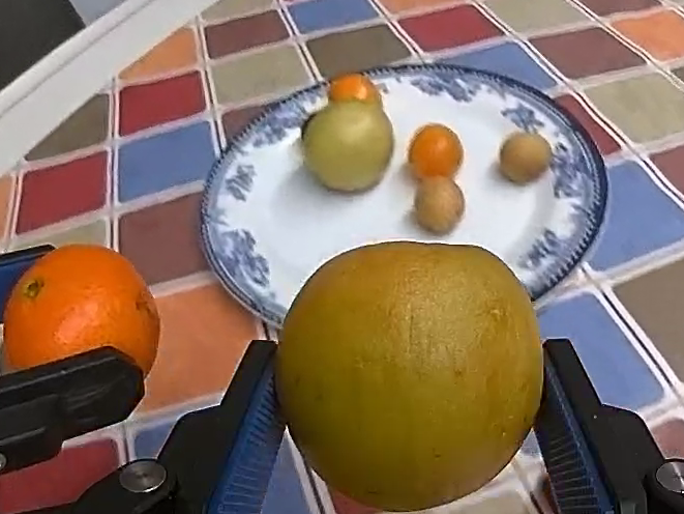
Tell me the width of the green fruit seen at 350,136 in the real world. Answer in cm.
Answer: 4.7 centimetres
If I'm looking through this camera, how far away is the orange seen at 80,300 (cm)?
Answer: 12.5 centimetres
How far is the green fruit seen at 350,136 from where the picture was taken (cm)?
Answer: 32.9 centimetres
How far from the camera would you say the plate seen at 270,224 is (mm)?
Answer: 335 millimetres
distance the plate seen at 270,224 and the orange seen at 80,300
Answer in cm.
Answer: 21.0 centimetres
